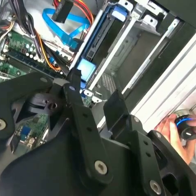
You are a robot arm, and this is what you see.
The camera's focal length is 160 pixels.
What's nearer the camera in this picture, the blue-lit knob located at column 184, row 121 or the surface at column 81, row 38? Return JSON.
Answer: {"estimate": "surface at column 81, row 38"}
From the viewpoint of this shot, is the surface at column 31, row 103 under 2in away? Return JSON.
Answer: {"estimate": false}
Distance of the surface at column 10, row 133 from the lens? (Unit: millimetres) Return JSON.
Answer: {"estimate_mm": 60}
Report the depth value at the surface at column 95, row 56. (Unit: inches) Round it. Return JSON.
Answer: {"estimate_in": 9}
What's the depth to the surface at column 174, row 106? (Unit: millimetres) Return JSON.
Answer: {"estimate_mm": 436}
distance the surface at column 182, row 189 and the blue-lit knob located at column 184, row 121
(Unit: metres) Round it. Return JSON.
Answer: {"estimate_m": 0.37}
